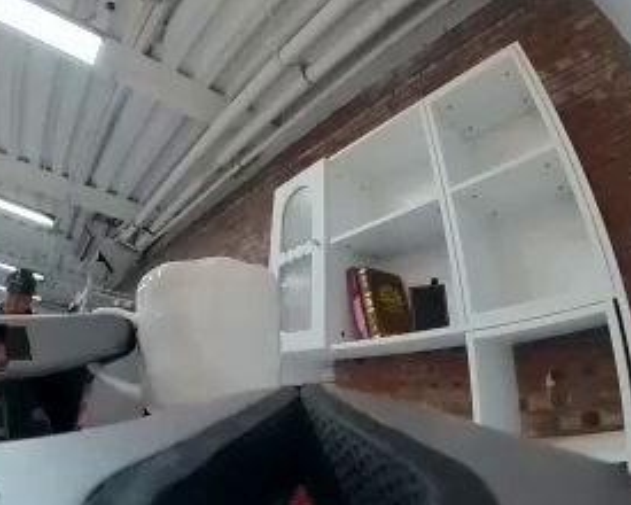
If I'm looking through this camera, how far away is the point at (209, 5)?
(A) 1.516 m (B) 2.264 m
(A)
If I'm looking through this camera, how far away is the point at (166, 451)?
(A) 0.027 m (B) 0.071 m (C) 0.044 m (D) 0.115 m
(B)
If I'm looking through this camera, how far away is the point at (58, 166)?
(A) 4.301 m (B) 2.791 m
(B)
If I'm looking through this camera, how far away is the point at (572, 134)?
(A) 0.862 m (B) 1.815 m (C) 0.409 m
(A)
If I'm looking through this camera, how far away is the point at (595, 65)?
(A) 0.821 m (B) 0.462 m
(A)
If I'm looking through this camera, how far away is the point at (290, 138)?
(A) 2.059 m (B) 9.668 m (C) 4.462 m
(A)
